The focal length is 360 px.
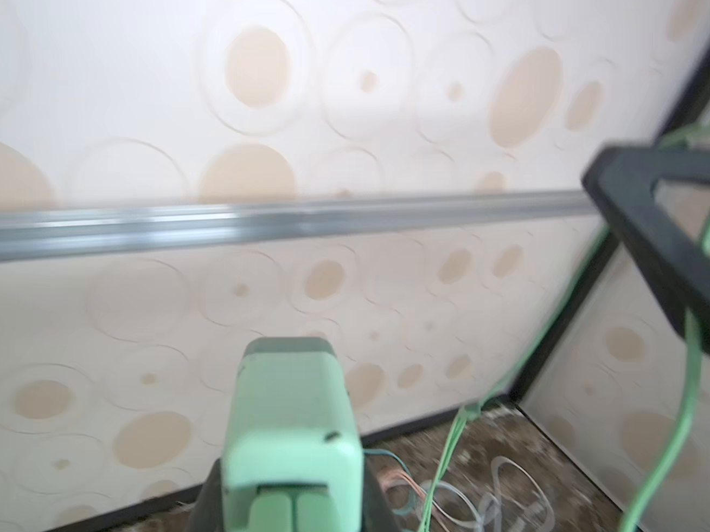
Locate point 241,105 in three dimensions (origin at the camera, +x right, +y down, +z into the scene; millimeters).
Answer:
(-104, -135, 317)

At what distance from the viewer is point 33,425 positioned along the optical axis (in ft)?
1.176

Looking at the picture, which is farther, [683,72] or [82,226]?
[683,72]

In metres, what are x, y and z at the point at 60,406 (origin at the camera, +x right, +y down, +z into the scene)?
(-0.342, 0.153, 0.366)

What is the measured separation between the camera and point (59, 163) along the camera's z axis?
261 millimetres

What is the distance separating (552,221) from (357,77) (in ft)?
1.439

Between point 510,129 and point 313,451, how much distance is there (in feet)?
1.695

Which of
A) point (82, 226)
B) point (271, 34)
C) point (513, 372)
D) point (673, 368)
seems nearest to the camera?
point (82, 226)

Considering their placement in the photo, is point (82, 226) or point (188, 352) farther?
point (188, 352)

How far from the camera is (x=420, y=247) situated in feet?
1.762

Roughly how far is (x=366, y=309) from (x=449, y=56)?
311 millimetres

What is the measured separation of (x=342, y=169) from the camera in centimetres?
40.5

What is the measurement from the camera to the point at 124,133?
0.277m

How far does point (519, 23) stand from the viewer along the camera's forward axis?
42.7 centimetres

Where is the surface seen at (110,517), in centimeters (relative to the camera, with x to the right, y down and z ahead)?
(-34.9, 33.7, 45.9)

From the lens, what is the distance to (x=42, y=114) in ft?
0.791

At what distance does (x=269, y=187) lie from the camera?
0.370 m

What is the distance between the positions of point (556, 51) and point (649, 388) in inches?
21.98

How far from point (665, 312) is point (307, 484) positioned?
16.0cm

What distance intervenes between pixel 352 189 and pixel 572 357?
63.5 cm

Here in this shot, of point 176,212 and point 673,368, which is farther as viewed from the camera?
point 673,368

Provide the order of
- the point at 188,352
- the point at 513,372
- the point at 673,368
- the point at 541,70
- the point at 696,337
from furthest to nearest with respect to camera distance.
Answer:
the point at 513,372, the point at 673,368, the point at 541,70, the point at 188,352, the point at 696,337

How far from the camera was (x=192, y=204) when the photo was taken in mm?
335
